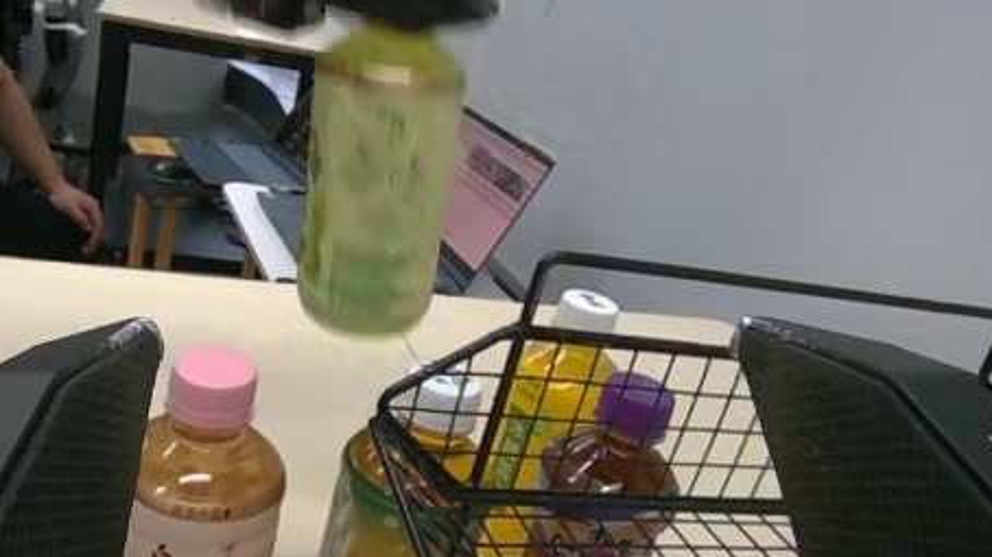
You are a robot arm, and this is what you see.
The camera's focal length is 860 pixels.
Question: Please state which is smaller in reality, the green-capped bottle located at (387, 108) or the cap located at (213, 392).
Answer: cap

Question: in the picture, is the cap located at (213, 392) down or up relative to the green-capped bottle located at (387, 108)?
Answer: down

Question: The yellow bottle located at (562, 376) stays where it is. Does the green-capped bottle located at (387, 108) need to be moved left or right to reach it?
Answer: right

Question: The cap located at (213, 392) stays put; if you carried the green-capped bottle located at (387, 108) there, would you move it right or left across the image?
Answer: left

